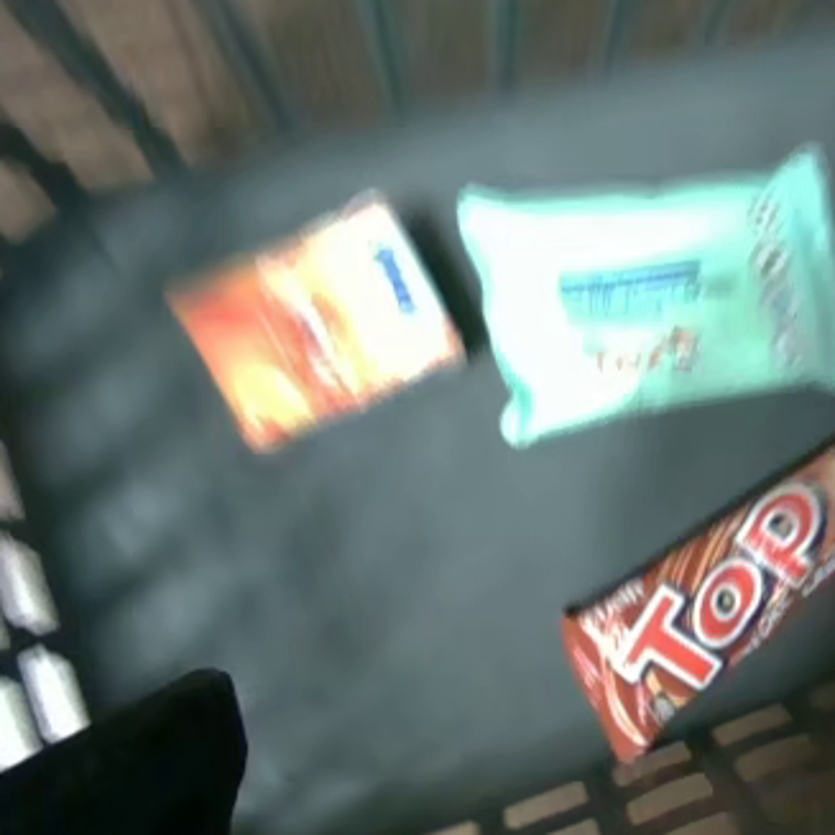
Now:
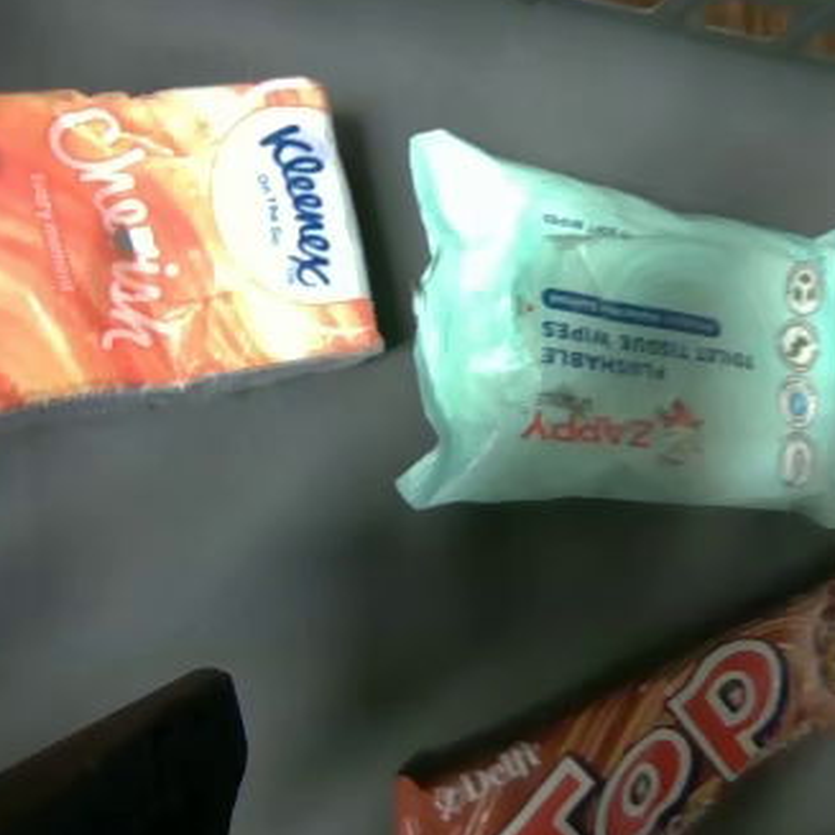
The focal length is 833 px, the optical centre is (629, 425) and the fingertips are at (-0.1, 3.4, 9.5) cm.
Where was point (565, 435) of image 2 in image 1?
[599, 372]
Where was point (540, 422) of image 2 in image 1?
[579, 368]
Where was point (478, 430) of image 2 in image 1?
[539, 383]
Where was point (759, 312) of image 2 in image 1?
[731, 244]
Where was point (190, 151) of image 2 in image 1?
[327, 270]
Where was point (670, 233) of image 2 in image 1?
[645, 212]
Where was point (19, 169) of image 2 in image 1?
[252, 309]
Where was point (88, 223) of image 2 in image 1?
[289, 327]
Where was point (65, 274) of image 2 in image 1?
[286, 359]
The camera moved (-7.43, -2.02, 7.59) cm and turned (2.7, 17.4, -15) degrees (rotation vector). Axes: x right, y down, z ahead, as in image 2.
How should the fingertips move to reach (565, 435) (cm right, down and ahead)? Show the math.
In image 1: (599, 372)
Lens distortion: small
Without the rotation = (599, 372) rotated by (-2.7, -17.4, 15) degrees = (349, 369)
Parallax in x = 349 - 565 = -216 px
Pixels from centre = 349 - 629 = -280 px
Depth = (focal length × move right - pixels from centre × move ahead) / parallax = (833 × (-7.43) - (-280) × 7.59) / (-216) = (-6189.19 - (-2125.2)) / (-216) = -4063.99 / (-216) = 18.8 cm
Right of the camera = (x - centre x) × depth / focal length = (565 - 629) × 18.8 / 833 = -1.4 cm
Down from the camera = (y - centre y) × depth / focal length = (435 - 425) × 18.8 / 833 = 0.2 cm
From the fingertips = (right, down, depth) - fingertips = (-1.4, 0.2, 18.8) - (-0.1, 3.4, 9.5) = (-1.3, -3.2, 9.3) cm
Between the fingers? no
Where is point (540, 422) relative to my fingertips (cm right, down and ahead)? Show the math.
In image 1: (579, 368)
Lens distortion: small
Without the rotation = (579, 368) rotated by (-2.7, -17.4, 15) degrees = (328, 359)
Parallax in x = 328 - 540 = -212 px
Pixels from centre = 328 - 629 = -301 px
Depth = (focal length × move right - pixels from centre × move ahead) / parallax = (833 × (-7.43) - (-301) × 7.59) / (-212) = (-6189.19 - (-2284.59)) / (-212) = -3904.6 / (-212) = 18.4 cm
Right of the camera = (x - centre x) × depth / focal length = (540 - 629) × 18.4 / 833 = -2.0 cm
Down from the camera = (y - centre y) × depth / focal length = (422 - 425) × 18.4 / 833 = -0.1 cm
From the fingertips = (right, down, depth) - fingertips = (-2.0, -0.1, 18.4) - (-0.1, 3.4, 9.5) = (-1.9, -3.5, 8.9) cm
Between the fingers? no
